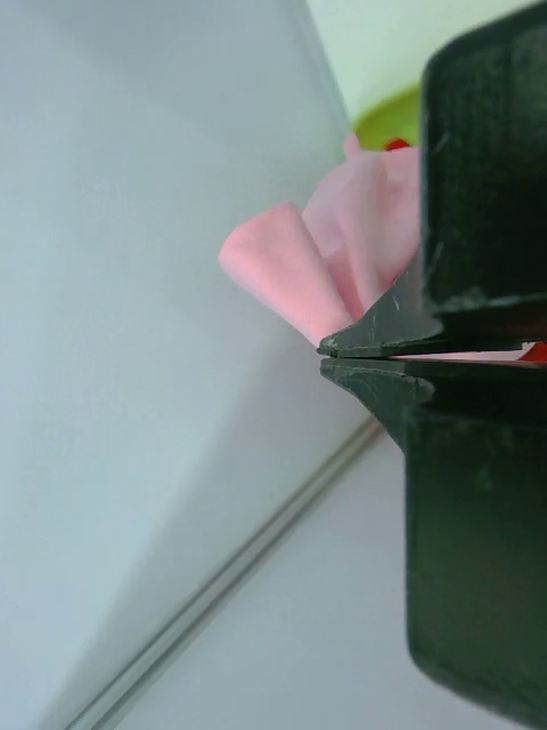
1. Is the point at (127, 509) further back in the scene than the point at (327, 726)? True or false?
True
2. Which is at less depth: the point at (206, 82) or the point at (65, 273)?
The point at (65, 273)
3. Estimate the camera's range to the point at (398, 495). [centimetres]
59.3 cm
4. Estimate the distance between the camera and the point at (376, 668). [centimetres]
39.9 cm
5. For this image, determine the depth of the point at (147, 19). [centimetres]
56.5 cm
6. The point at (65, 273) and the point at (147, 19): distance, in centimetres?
35.5 cm
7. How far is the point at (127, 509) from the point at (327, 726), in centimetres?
29.0 cm
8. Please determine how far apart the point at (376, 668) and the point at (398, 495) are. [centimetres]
23.0 cm
